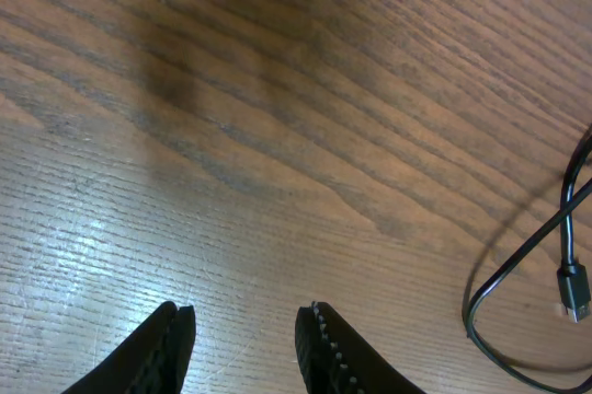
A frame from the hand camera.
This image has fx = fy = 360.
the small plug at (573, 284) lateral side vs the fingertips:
right
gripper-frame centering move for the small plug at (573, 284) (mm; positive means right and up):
[209, -76]
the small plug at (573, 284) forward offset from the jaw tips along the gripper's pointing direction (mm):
107
